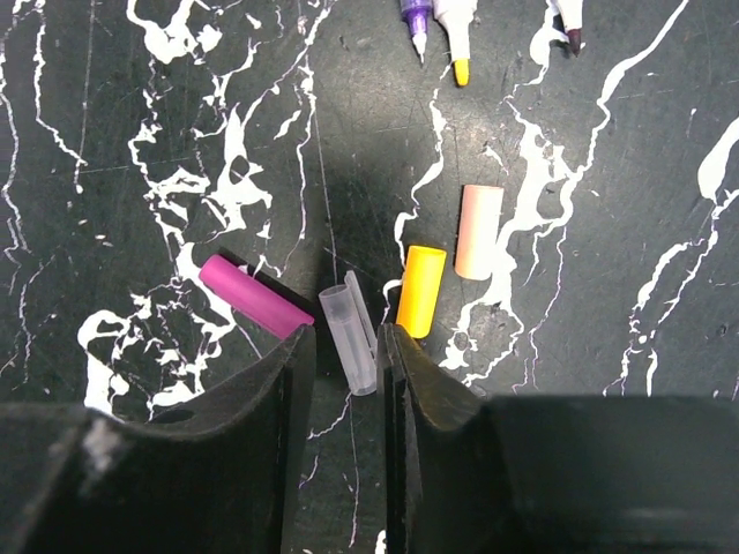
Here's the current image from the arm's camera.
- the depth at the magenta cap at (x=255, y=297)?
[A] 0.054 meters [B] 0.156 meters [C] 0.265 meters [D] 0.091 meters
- B
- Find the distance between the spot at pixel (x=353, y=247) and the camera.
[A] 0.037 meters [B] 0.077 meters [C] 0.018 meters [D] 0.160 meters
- D
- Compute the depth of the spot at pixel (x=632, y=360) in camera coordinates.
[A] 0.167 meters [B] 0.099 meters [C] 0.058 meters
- A
